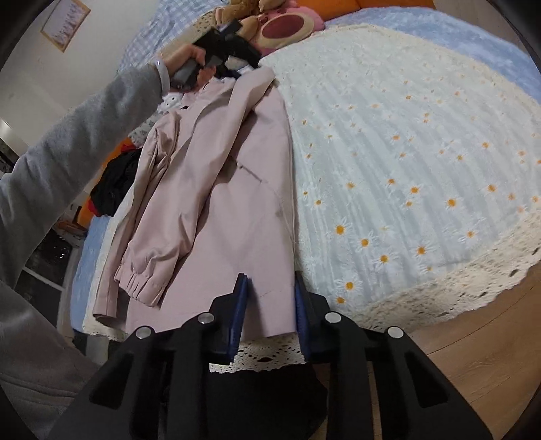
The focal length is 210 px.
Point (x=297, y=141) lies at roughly 193 millimetres from the camera.
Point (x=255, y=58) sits 272 millimetres from the camera.
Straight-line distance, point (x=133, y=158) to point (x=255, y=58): 773 millimetres.
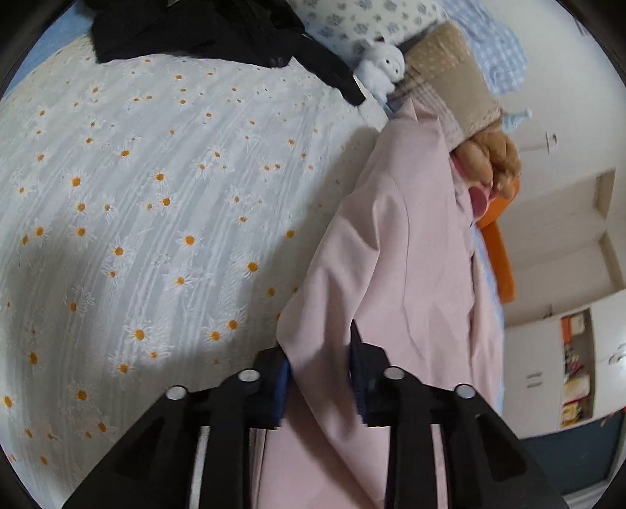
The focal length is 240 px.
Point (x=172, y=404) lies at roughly 60 millimetres from the camera.
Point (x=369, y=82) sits 420 millimetres from the camera.
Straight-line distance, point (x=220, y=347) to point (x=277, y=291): 48 millimetres.
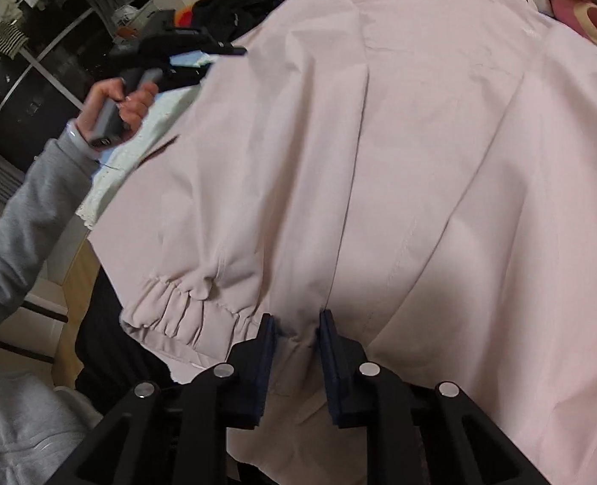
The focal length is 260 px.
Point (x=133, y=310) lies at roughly 146 millimetres from the camera.
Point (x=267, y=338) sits 106 millimetres from the camera.
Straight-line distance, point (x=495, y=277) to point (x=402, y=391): 76 millimetres.
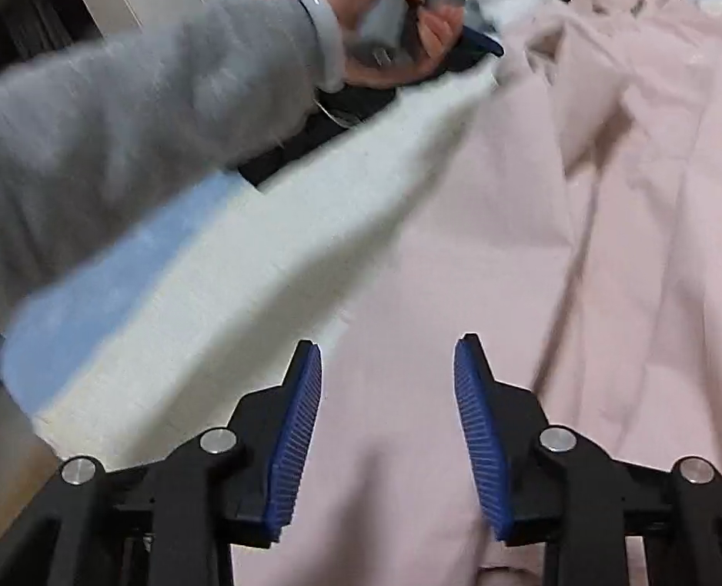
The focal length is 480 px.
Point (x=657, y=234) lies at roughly 203 millimetres from the camera.
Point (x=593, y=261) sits 211 millimetres from the camera.
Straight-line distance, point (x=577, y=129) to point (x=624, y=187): 50 millimetres.
